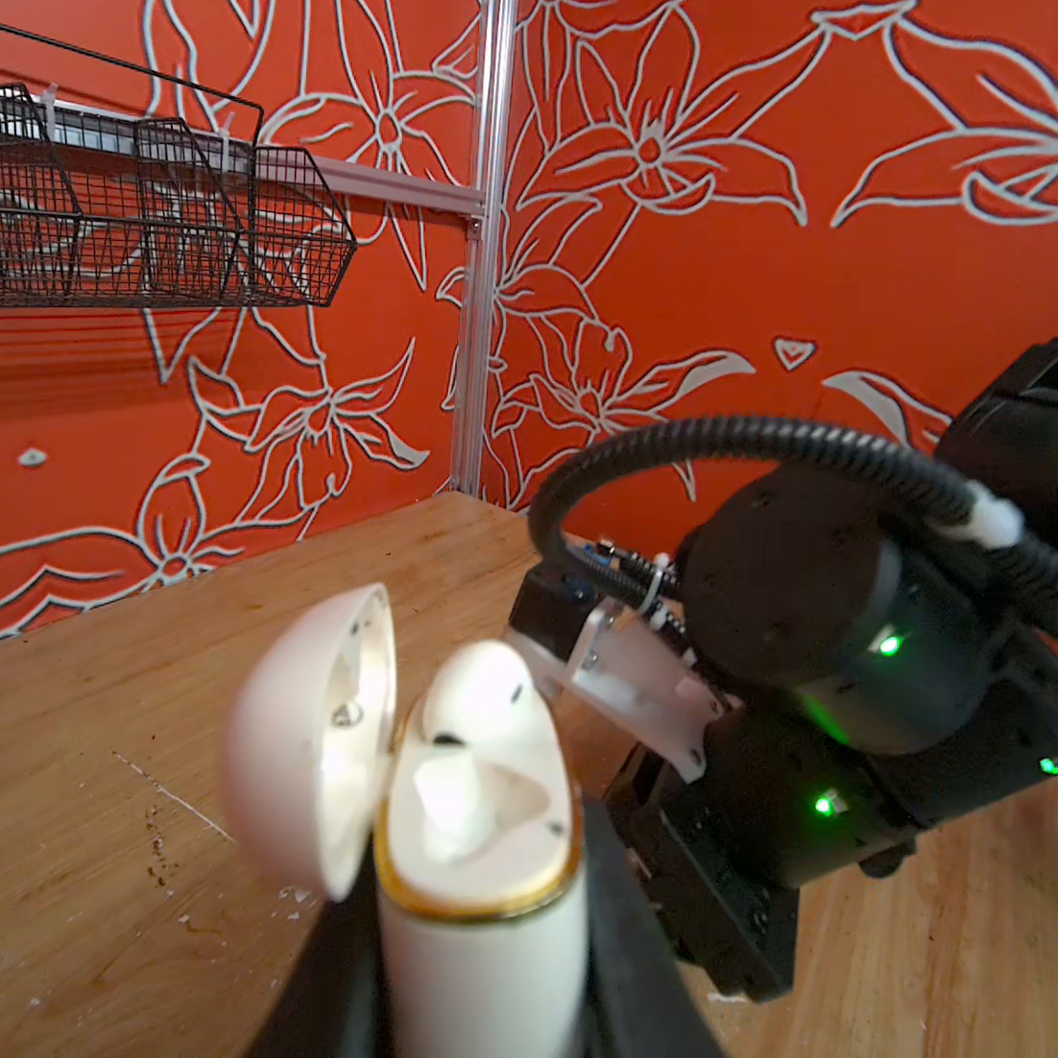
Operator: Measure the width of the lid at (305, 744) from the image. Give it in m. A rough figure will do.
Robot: Side to side, the width of the lid at (305, 744) is about 0.02 metres.
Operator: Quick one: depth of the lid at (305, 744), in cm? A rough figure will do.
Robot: From the lens, the lid at (305, 744) is about 7 centimetres away.
